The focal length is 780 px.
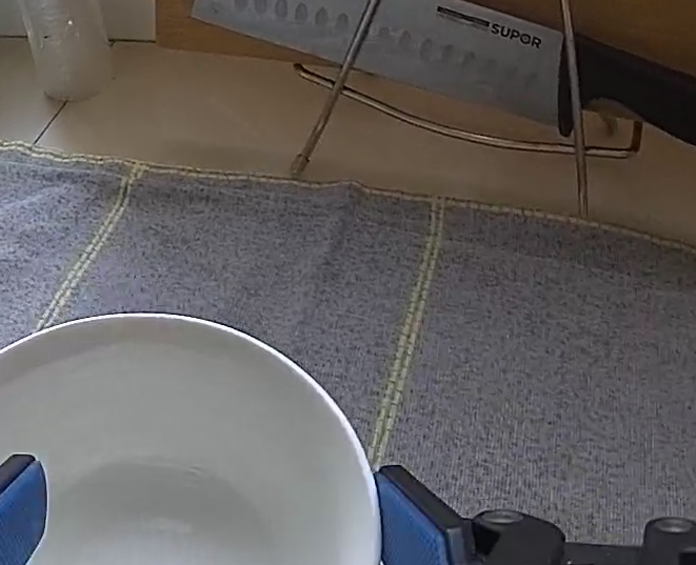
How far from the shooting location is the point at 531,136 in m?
0.401

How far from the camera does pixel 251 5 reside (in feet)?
1.161

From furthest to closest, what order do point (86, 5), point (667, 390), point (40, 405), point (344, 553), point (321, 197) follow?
point (86, 5), point (321, 197), point (667, 390), point (40, 405), point (344, 553)

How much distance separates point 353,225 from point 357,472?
232mm

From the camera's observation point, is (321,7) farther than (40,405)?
Yes

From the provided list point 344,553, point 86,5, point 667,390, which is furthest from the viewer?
point 86,5

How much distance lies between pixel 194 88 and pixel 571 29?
0.234m

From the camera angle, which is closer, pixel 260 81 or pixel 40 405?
pixel 40 405

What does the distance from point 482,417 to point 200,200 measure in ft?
0.572

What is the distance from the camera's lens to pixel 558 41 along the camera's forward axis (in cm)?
32.1

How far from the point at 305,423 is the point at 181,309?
19.0 cm

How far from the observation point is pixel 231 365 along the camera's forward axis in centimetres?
16.4

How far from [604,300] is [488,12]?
135 mm

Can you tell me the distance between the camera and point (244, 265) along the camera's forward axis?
0.350 metres

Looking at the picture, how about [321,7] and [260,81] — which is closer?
[321,7]

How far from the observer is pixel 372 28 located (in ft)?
1.130

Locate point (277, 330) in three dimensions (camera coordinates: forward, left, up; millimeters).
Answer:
(326, 29, -20)

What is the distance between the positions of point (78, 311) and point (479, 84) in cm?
20.8

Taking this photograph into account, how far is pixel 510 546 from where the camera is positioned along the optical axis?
9.2 centimetres

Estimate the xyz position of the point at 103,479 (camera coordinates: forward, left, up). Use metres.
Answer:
(0.165, 0.053, -0.044)

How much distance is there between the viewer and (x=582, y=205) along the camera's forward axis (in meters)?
0.359

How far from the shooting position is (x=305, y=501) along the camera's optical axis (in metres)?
0.153

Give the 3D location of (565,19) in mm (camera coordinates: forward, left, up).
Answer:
(302, -92, 106)
